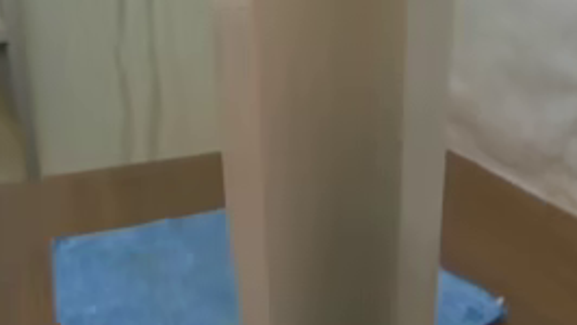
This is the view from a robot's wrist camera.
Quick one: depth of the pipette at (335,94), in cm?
approx. 6.6 centimetres

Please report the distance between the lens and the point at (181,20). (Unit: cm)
approx. 161.2 centimetres

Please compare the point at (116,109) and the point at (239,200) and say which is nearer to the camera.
the point at (239,200)

